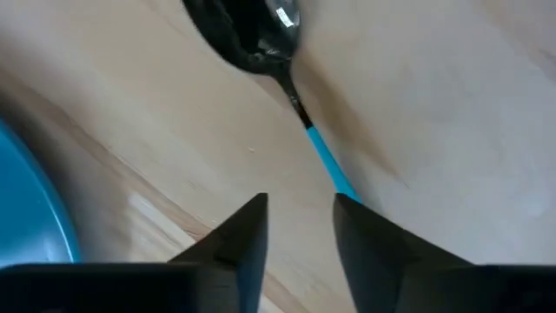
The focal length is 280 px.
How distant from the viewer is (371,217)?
83 millimetres

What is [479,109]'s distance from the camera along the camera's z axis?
123 millimetres

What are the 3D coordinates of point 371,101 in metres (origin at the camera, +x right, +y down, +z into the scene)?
(0.041, -0.026, 0.127)

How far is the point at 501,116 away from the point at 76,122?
0.690 ft

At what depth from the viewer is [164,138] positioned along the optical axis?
14.5 cm

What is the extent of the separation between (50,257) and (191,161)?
0.122 metres

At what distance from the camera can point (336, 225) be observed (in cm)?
10.1

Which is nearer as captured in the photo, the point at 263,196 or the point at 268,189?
the point at 263,196

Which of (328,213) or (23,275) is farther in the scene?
(328,213)

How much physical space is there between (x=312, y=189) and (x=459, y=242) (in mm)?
79

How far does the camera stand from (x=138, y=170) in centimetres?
15.3

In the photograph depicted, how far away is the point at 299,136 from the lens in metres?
0.136

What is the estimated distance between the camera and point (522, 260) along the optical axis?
13.8cm

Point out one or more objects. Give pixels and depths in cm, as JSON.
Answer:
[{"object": "spoon", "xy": [276, 52], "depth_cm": 11.9}]

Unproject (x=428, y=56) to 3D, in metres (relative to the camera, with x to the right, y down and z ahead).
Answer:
(0.063, -0.044, 0.119)

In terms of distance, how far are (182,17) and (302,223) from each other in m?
0.115

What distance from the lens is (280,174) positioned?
0.143 metres

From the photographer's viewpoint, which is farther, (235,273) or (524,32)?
(524,32)
